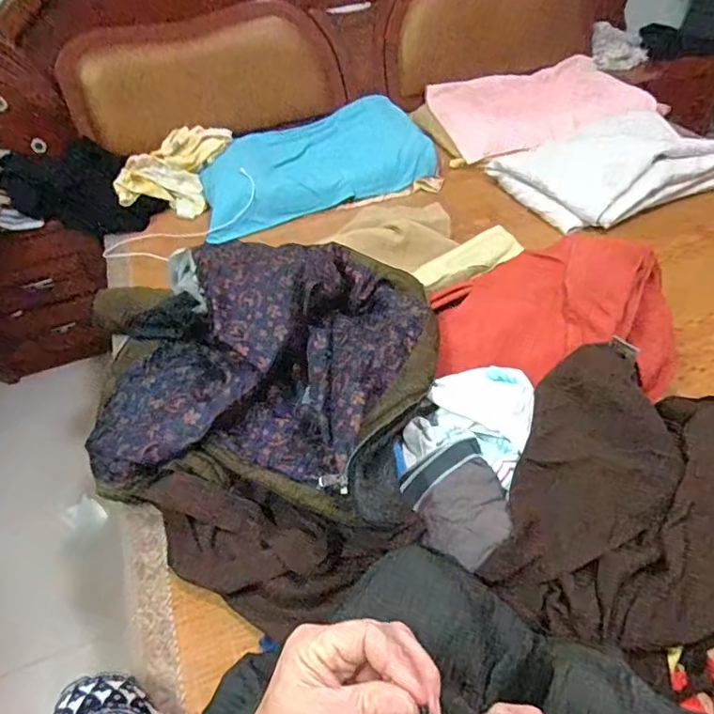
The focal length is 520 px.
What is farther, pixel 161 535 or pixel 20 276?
pixel 20 276

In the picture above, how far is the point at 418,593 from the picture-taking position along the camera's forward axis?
572 mm

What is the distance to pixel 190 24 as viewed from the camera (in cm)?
157.2

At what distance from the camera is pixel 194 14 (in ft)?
5.130

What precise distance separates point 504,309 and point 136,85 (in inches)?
53.72

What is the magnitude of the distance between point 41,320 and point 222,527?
47.15 inches

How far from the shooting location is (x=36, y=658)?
3.538 feet

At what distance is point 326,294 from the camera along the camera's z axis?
90.8 centimetres

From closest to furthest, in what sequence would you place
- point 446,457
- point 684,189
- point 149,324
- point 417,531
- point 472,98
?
point 417,531, point 446,457, point 149,324, point 684,189, point 472,98

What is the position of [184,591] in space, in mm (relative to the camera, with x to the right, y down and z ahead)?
(-228, 310, 694)

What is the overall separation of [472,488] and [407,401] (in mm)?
140

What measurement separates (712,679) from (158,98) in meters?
1.855

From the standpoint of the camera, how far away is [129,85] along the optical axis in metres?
1.566

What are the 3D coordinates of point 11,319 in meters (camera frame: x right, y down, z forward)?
(-1.008, -0.108, 1.531)

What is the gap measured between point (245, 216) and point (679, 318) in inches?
40.21

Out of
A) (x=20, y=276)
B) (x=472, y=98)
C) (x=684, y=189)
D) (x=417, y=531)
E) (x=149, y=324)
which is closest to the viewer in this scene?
(x=417, y=531)

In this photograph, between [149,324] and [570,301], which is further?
[149,324]

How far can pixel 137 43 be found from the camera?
1534mm

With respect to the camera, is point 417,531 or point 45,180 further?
point 45,180

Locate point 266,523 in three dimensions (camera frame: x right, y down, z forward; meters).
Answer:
(-0.123, 0.226, 0.712)

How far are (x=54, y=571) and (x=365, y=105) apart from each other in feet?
4.950

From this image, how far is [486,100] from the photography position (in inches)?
66.69

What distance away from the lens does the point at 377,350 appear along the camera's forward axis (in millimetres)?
755
